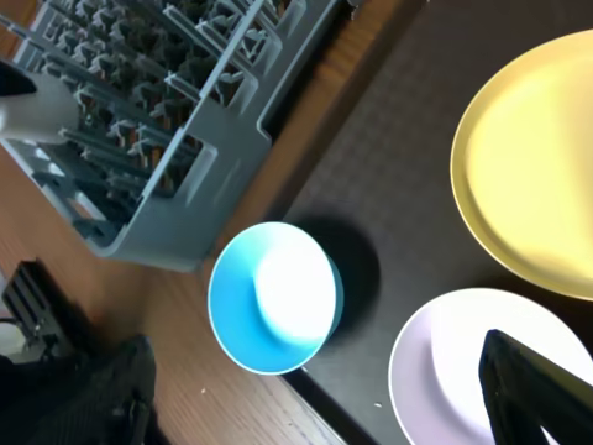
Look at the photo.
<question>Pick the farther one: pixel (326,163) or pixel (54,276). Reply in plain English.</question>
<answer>The more distant is pixel (54,276).</answer>
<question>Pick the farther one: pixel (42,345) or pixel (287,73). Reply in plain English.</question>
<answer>The more distant is pixel (42,345).</answer>
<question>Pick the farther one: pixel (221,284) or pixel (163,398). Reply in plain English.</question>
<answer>The more distant is pixel (163,398).</answer>
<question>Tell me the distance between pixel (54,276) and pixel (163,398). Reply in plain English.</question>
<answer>roughly 246mm</answer>
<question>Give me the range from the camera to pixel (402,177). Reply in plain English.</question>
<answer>About 334mm from the camera.</answer>
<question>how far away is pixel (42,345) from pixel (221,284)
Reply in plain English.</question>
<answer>About 272mm apart.</answer>
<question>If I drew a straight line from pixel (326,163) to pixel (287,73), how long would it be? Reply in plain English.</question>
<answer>Looks like 91mm.</answer>
